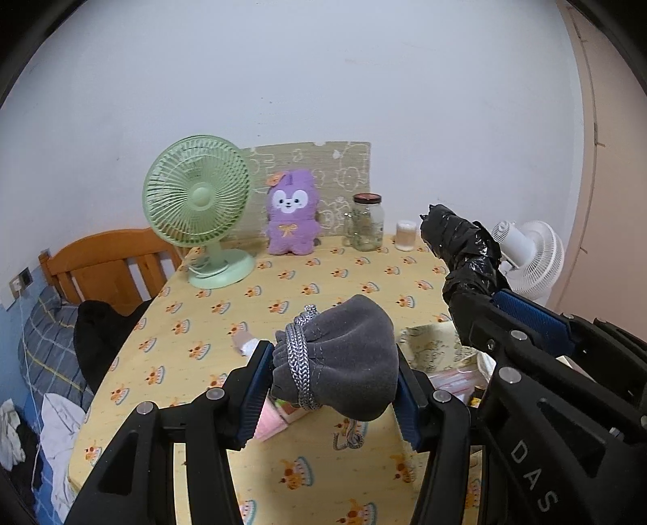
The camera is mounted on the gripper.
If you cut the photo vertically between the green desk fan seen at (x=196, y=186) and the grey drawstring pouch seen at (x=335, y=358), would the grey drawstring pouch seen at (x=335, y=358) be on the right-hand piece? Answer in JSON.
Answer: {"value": "yes"}
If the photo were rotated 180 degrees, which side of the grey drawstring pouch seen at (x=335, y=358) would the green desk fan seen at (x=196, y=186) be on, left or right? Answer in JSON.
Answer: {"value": "right"}
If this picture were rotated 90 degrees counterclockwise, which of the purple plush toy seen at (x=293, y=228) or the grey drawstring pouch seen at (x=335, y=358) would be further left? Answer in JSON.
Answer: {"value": "the purple plush toy"}
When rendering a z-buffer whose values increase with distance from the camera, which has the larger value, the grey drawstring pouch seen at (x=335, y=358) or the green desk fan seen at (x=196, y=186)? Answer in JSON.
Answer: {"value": "the green desk fan"}
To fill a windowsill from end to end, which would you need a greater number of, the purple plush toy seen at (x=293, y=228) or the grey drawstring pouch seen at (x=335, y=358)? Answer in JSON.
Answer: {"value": "the grey drawstring pouch"}
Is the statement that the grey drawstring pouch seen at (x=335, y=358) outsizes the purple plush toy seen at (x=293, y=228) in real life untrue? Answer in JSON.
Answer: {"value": "yes"}
